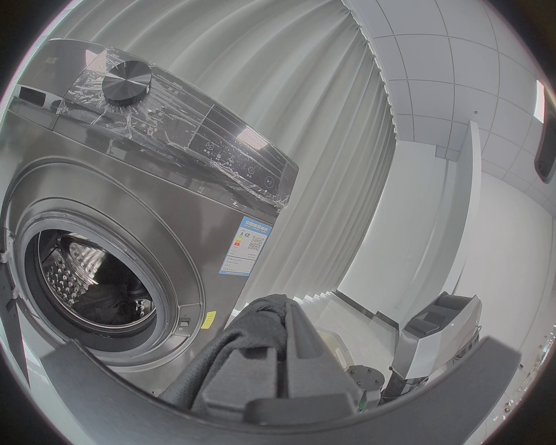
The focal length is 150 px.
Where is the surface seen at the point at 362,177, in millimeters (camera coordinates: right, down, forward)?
(882, -469, 1407)

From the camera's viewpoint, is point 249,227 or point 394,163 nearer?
point 249,227

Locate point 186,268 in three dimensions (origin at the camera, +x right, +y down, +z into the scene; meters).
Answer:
(-0.143, 0.074, 0.210)

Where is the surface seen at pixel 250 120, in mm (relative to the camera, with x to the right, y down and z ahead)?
(-117, -449, 586)

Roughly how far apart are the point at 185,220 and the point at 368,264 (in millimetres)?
2515

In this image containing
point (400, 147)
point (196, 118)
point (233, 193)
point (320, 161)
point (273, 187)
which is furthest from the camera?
point (400, 147)

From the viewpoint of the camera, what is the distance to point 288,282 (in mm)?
1216

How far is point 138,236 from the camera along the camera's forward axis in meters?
0.16

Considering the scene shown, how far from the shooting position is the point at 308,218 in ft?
3.39

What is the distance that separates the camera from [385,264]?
192.6 centimetres

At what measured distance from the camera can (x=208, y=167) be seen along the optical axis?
6.87 inches

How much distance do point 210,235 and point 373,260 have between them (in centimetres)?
247.8

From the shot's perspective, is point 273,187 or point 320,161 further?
point 320,161

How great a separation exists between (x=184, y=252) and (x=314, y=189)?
3.092ft

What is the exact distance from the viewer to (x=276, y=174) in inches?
9.65

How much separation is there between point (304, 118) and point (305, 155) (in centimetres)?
22.4

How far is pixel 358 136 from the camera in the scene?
112.5cm

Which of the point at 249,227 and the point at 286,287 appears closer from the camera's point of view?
the point at 249,227

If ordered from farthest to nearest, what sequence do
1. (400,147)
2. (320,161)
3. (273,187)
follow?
(400,147) > (320,161) > (273,187)

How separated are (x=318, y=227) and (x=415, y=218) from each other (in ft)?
6.25

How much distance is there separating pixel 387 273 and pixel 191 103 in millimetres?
2637

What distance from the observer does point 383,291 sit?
6.028 feet

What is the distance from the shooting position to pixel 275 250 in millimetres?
1058
